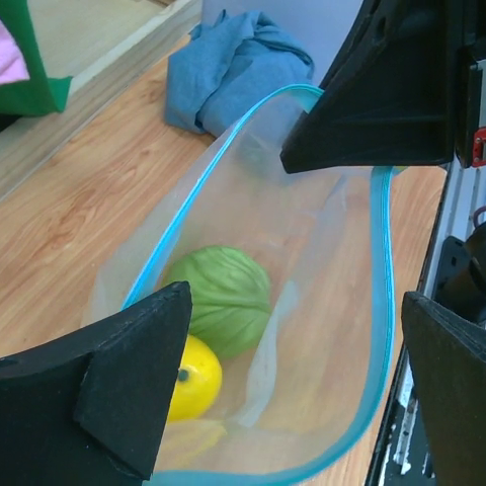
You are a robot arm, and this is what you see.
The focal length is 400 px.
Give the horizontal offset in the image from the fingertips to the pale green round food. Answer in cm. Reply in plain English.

5.5 centimetres to the left to line up with the pale green round food.

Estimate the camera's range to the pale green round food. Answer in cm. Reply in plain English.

About 31.3 centimetres from the camera.

